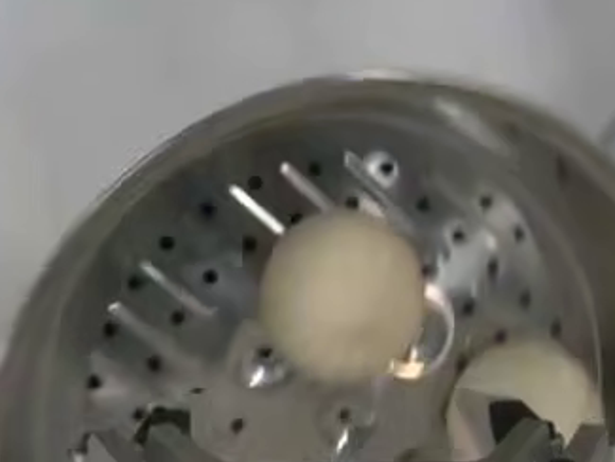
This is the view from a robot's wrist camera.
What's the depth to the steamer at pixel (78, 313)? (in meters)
0.26 metres

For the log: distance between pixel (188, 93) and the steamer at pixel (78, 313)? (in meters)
0.20 metres

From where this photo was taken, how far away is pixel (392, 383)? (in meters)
0.30 metres

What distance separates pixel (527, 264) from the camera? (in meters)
0.32 metres

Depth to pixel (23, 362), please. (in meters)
0.23 metres

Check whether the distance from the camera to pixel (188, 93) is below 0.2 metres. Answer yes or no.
No

